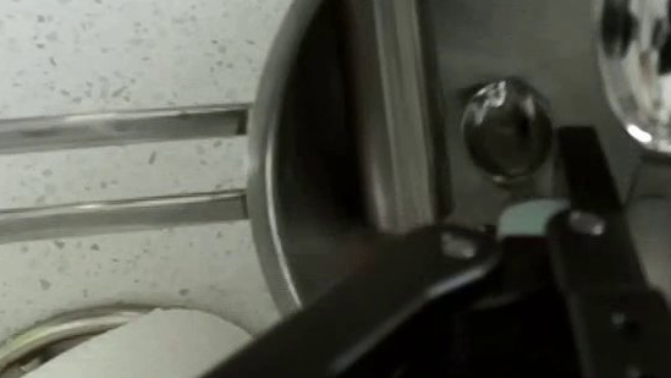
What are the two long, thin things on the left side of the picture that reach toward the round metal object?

They are two metal bars that look like a handle.

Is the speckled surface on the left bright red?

No, the speckled surface is a pale, whitish colour.

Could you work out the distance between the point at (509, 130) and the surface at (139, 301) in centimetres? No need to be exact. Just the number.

14

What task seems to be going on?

Handling metal kitchenware

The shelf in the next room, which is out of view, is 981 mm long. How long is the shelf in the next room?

The shelf in the next room is 981 mm long.

